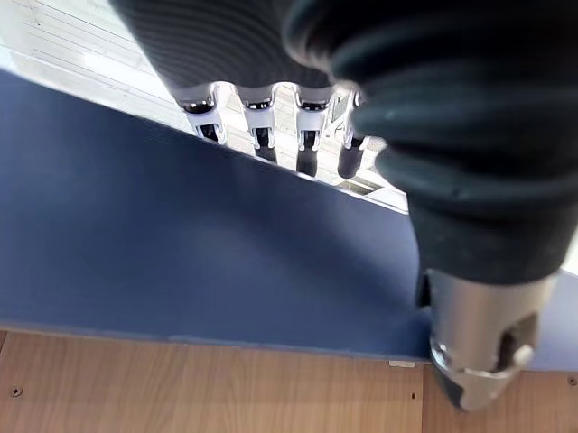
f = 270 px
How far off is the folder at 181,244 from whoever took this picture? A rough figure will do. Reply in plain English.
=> I'd estimate 0.09 metres.
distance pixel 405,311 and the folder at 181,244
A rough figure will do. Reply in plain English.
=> The distance is about 0.09 metres.
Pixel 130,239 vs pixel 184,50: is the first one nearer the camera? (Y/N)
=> N
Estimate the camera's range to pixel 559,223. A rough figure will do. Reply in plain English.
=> The camera is 0.06 metres from pixel 559,223.
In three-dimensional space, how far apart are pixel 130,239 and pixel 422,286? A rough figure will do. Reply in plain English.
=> Best guess: 0.09 metres.
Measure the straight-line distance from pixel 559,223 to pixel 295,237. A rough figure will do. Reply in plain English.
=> I'd say 0.08 metres.
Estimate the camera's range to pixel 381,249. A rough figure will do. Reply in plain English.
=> Somewhere near 0.11 metres.
